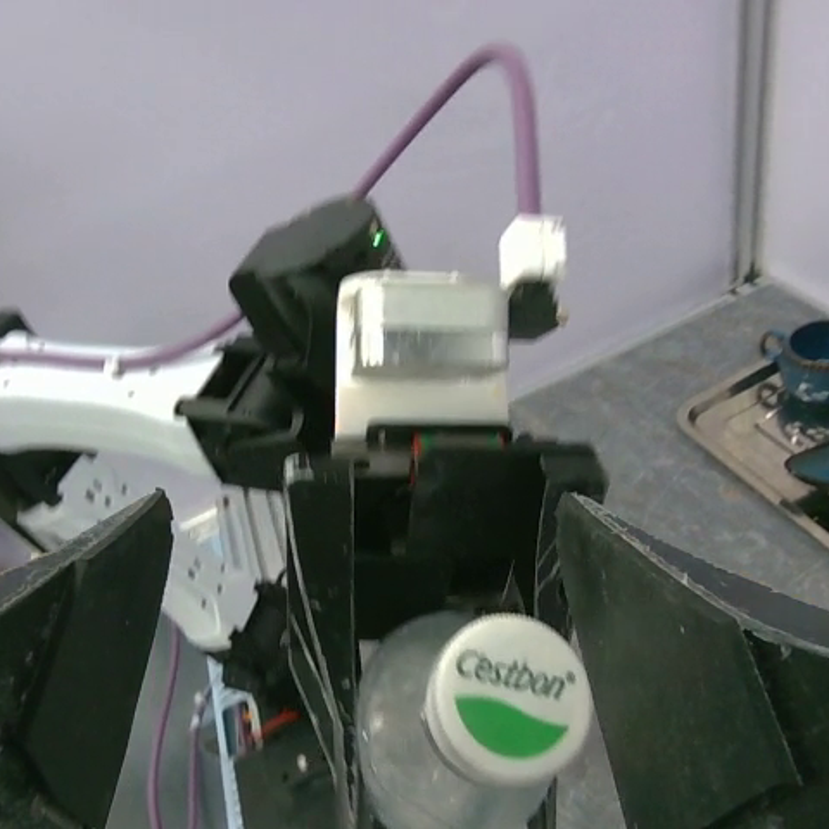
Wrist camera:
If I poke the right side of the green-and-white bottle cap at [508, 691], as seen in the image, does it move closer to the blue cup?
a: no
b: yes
a: no
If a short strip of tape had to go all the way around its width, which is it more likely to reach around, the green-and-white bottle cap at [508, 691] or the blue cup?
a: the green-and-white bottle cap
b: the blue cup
a: the green-and-white bottle cap
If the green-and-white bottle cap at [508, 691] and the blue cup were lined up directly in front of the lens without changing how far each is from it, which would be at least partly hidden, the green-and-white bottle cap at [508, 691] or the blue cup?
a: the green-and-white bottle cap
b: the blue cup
b: the blue cup
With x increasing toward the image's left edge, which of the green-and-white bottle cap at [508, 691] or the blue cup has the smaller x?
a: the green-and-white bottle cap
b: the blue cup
b: the blue cup
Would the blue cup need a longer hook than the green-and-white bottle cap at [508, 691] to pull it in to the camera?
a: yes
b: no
a: yes
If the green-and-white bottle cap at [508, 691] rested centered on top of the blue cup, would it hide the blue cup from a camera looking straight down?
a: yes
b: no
b: no
